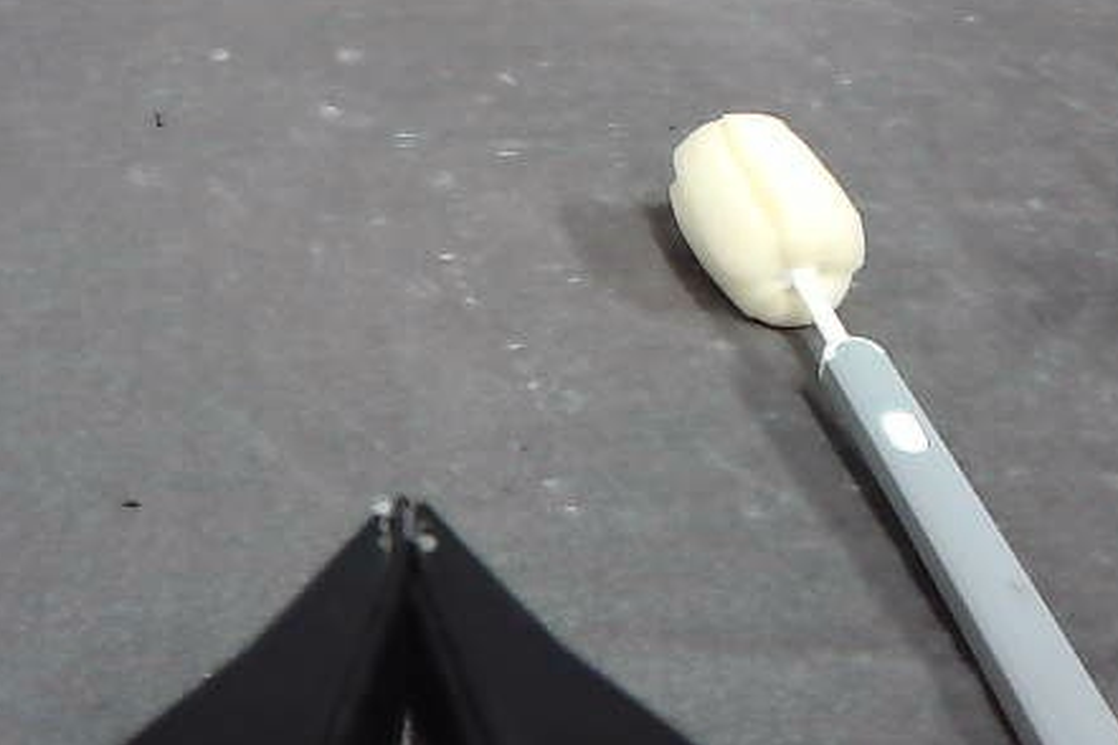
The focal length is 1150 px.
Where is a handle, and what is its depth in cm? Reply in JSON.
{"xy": [1058, 713], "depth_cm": 25.1}
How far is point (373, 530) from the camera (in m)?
0.123
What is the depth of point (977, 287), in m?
0.431
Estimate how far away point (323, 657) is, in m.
0.094
